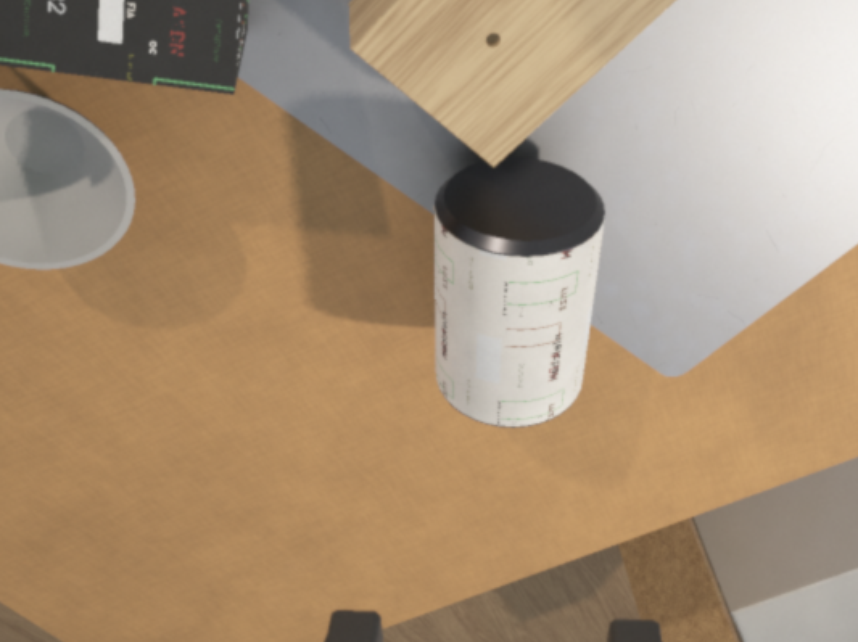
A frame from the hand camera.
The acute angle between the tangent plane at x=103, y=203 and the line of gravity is 34 deg.
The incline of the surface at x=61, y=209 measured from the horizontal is 53 deg.
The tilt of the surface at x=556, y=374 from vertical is 66 deg.
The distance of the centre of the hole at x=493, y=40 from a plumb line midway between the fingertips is 4cm.
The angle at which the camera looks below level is 48 deg.
